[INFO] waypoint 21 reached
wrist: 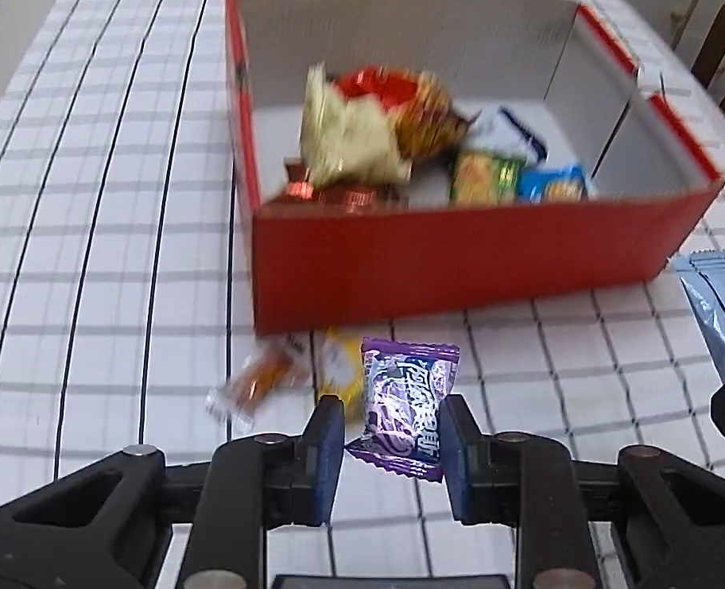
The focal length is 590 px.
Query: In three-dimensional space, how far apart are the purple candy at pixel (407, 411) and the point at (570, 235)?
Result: That's roughly 19.5 cm.
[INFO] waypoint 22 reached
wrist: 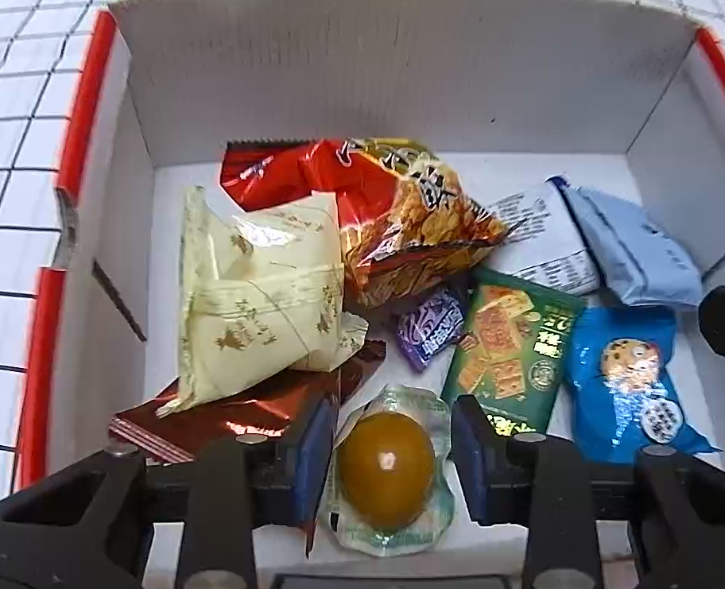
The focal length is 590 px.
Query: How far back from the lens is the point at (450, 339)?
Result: Around 26.3 cm.
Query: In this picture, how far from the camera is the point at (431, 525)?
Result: It's roughly 22.8 cm from the lens.
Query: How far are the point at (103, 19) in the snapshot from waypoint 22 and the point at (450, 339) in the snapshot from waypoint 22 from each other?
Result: The distance is about 20.2 cm.
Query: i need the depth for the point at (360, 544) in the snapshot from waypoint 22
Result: Depth: 22.4 cm.
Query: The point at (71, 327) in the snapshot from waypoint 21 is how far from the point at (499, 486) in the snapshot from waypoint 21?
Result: Best guess: 30.1 cm.
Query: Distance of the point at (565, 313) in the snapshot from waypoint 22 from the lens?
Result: I'd say 25.1 cm.
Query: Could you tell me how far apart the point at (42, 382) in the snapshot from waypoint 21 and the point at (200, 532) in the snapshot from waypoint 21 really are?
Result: ~28.1 cm
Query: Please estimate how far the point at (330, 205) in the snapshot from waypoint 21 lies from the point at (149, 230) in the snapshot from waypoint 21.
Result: roughly 12.9 cm
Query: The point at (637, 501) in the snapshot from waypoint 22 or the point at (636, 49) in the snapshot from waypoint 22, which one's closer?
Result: The point at (637, 501) in the snapshot from waypoint 22 is nearer.
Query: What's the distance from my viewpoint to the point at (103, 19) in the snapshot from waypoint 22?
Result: It's 20.5 cm away.
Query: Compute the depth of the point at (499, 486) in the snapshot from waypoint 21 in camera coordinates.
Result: The depth is 9.6 cm.
